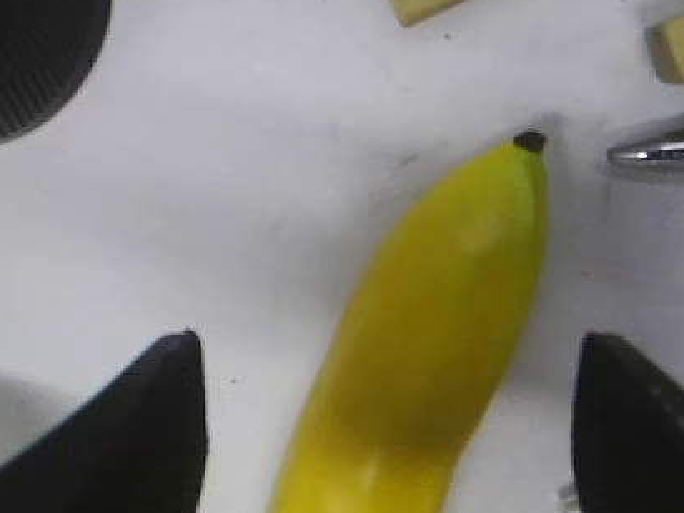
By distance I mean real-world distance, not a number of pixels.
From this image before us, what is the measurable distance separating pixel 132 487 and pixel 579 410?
0.061 meters

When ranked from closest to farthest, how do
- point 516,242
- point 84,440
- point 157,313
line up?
1. point 84,440
2. point 516,242
3. point 157,313

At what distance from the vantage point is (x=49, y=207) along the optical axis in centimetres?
20.0

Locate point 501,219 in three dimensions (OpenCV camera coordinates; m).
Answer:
(0.031, -0.007, 0.157)

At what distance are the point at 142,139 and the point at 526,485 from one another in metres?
0.119

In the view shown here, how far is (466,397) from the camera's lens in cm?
16.8

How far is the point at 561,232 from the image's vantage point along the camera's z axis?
0.584 ft

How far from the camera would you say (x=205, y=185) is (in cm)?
19.1

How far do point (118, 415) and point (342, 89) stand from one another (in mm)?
104

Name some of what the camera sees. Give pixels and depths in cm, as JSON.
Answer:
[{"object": "banana", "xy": [441, 302], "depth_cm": 16.2}]

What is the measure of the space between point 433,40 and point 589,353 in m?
0.087

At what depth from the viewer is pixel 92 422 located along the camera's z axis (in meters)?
0.094

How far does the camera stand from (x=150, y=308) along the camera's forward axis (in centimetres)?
20.0

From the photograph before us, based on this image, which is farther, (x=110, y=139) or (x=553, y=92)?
(x=110, y=139)

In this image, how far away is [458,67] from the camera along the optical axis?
0.175 meters

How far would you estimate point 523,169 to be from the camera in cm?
16.0

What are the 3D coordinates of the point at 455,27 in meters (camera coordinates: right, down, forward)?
(0.025, -0.050, 0.173)

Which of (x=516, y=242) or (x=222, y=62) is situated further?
(x=222, y=62)
